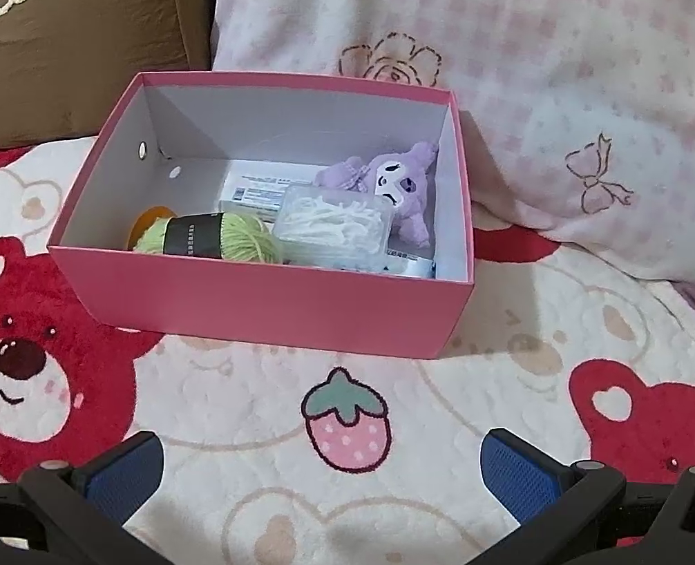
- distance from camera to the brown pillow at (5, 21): 0.426 m
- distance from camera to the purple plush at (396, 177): 0.452 m
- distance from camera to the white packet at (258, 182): 0.465 m
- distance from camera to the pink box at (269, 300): 0.342 m
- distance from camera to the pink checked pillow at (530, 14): 0.382 m
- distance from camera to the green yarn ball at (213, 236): 0.361 m
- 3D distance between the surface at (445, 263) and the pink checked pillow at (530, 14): 0.234 m
